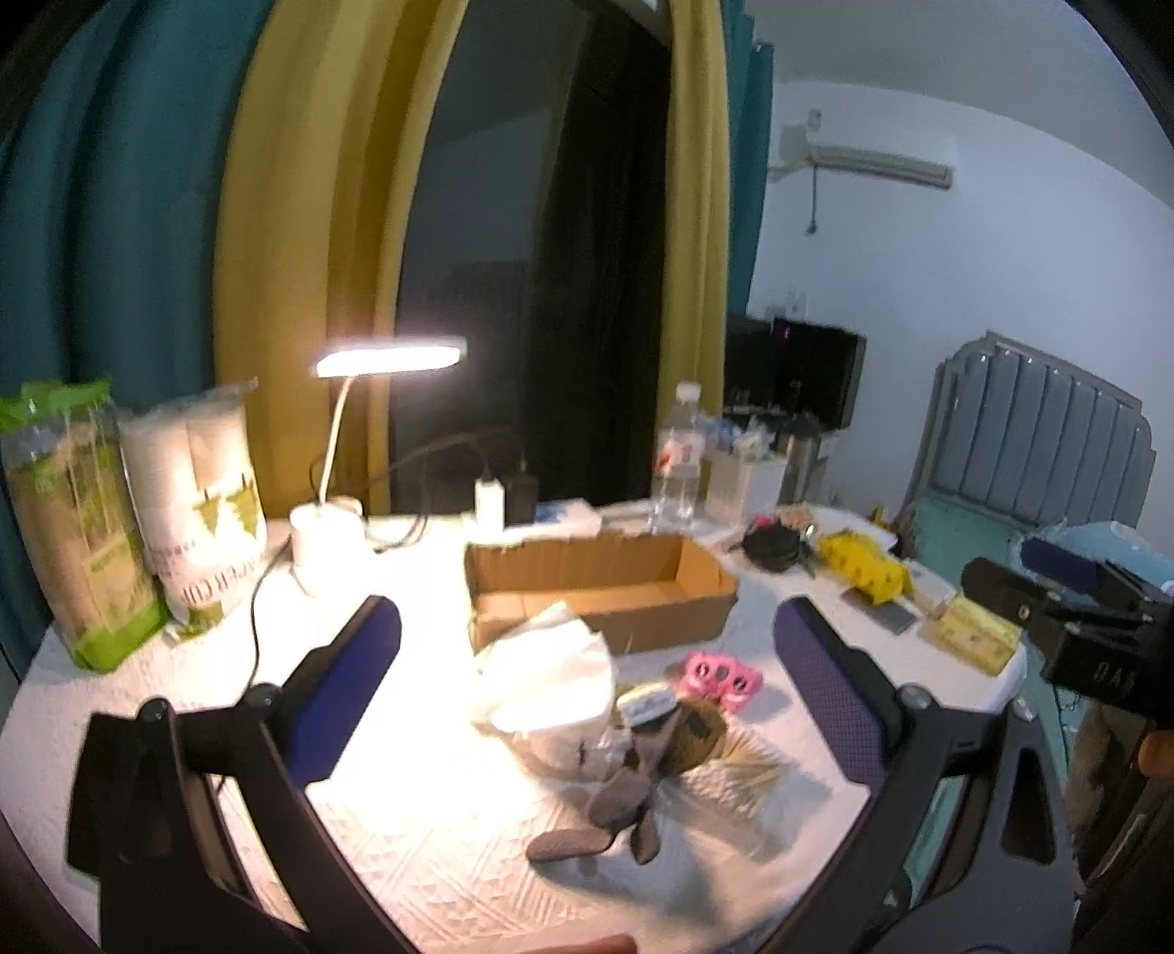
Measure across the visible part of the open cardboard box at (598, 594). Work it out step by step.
Real size ≈ 27.6 cm
Opposite edges: (472, 606), (737, 582)
Size in the image = √((737 − 472)² + (606 − 582)²) = 266 px
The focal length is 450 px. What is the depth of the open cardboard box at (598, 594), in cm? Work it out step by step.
Distance from the camera = focal length × real size ÷ size in the image = 450 × 27.6 ÷ 266 = 46.7 cm
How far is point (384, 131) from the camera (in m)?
0.483
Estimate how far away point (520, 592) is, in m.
0.481
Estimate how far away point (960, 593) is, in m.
0.410
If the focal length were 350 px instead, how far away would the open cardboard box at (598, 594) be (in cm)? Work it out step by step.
Distance from the camera = focal length × real size ÷ size in the image = 350 × 27.6 ÷ 266 = 36.3 cm
